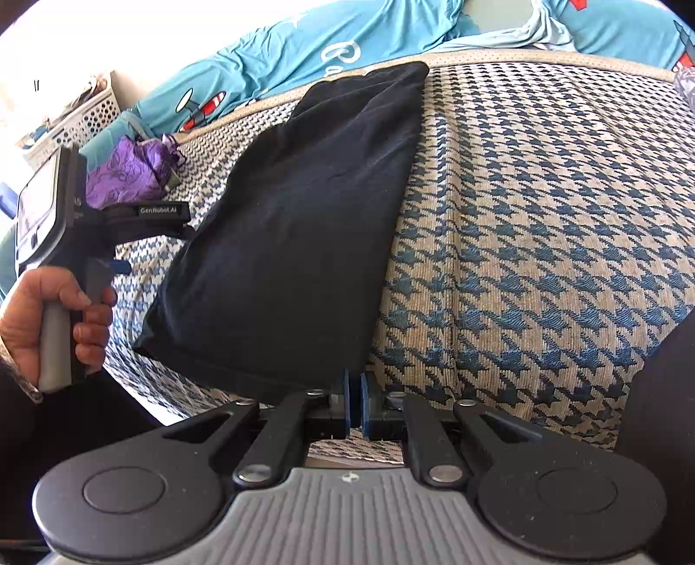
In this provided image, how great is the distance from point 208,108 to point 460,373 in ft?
2.476

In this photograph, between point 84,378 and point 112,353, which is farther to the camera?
point 112,353

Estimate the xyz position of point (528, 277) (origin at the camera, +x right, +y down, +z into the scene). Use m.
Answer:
(0.105, -0.014, 0.169)

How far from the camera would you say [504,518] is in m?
0.040

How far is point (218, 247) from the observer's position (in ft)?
0.949

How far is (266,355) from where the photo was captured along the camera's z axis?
0.680 feet

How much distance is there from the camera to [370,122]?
0.321 metres

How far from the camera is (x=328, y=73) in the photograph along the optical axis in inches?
19.54

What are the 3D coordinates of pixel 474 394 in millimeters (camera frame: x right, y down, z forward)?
(70, 51, 166)

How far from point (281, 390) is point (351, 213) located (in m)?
0.145

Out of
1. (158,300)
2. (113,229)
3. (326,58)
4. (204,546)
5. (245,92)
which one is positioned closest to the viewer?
(204,546)

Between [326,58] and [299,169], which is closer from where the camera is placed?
[299,169]

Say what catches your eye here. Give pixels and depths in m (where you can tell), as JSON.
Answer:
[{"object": "folded purple floral garment", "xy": [126, 174], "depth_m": 0.458}, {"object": "white perforated basket", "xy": [82, 117]}, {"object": "houndstooth bed cover", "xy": [521, 243], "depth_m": 0.183}, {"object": "black garment", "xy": [300, 225], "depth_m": 0.265}]

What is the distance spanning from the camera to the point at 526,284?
16.8 centimetres

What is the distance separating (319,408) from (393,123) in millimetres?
322

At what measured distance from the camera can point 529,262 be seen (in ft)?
0.570

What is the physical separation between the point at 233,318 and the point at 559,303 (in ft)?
0.719

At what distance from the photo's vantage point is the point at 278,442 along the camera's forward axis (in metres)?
0.067
